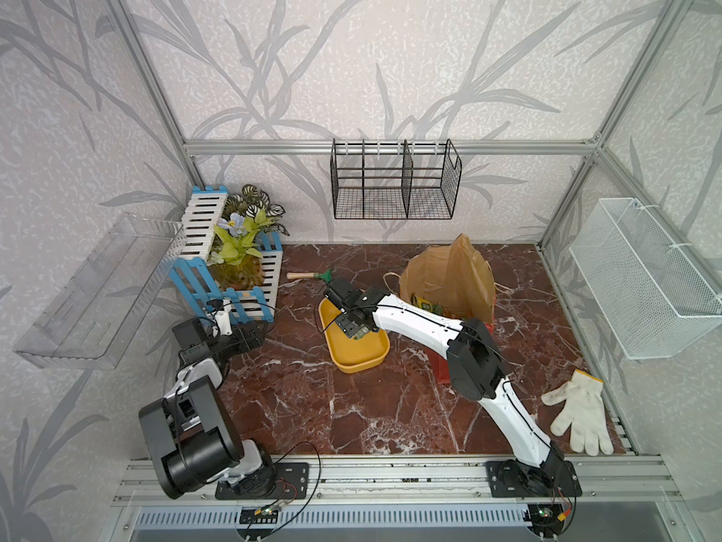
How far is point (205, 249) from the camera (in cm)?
84.2
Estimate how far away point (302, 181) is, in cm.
107.5
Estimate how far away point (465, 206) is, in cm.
116.5
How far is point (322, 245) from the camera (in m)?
1.243
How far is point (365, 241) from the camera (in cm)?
126.9
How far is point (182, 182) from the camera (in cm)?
99.7
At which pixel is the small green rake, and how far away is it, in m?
(327, 276), 1.161 m
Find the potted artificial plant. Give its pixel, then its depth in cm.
(238, 262), 92.3 cm
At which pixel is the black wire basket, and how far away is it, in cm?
(368, 179), 107.5 cm
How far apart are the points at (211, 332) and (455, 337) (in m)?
0.597
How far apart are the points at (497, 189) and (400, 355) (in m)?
0.634
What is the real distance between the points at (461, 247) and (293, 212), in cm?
59.5
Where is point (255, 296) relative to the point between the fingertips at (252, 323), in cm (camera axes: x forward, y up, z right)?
2.1, 7.2, 0.0
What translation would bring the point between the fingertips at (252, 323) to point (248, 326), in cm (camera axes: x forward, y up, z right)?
-9.0, 0.7, 2.3
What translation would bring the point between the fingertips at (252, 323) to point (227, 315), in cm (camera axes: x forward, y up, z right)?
-9.0, 3.5, -3.0
